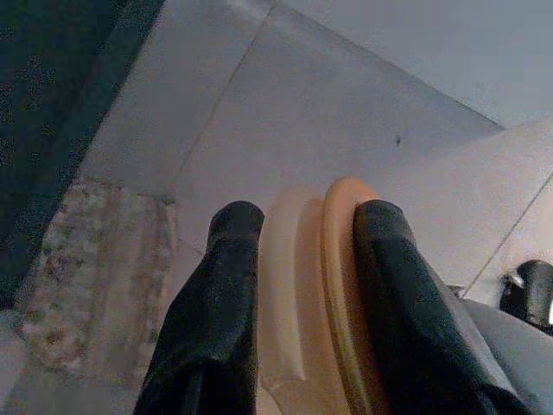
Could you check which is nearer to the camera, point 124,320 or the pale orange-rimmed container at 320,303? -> The pale orange-rimmed container at 320,303
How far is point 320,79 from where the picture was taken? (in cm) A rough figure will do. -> 65 cm
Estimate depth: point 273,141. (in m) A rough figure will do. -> 0.67 m
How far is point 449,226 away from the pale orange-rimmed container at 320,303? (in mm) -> 630 mm
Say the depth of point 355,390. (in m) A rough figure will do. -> 0.06 m
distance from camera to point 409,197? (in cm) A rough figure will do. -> 63 cm
